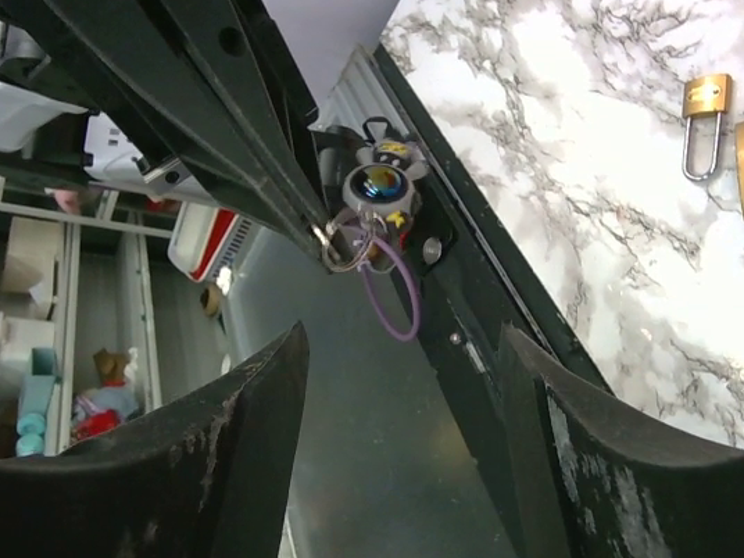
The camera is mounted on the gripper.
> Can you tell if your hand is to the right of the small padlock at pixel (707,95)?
no
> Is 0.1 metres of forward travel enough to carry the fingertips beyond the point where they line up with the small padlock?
no
